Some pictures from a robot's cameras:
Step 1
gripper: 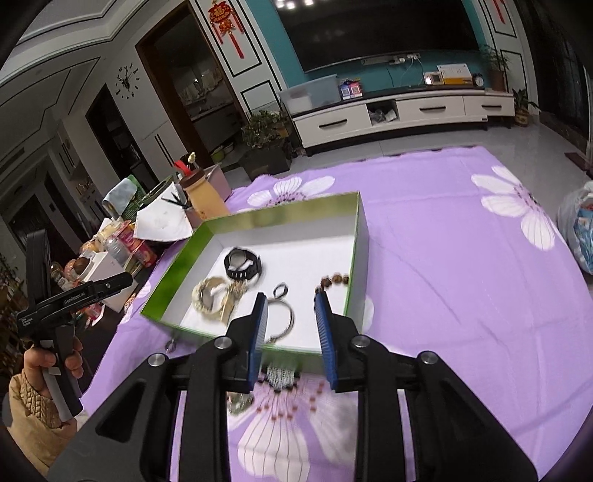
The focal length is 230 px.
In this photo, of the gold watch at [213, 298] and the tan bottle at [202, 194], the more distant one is the tan bottle.
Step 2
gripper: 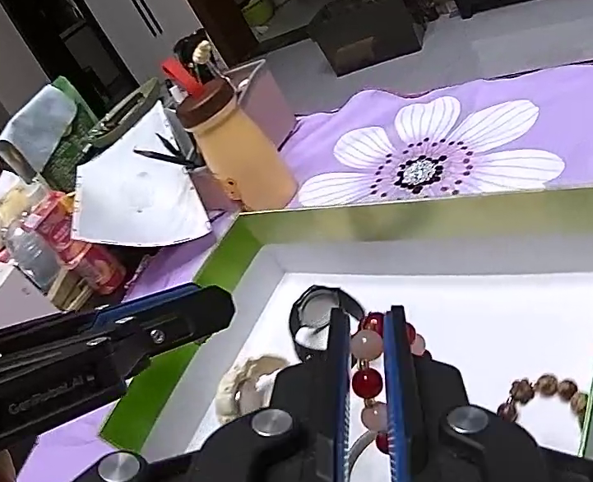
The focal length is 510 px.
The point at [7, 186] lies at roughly 74.4 cm from the camera.
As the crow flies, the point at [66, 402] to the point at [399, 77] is 167.1 cm.
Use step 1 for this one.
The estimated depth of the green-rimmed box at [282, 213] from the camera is 33.3 cm.
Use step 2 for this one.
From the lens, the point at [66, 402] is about 13.7 cm away.
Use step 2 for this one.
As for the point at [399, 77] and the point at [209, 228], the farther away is the point at [399, 77].
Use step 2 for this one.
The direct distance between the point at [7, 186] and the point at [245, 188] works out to 49.5 cm.
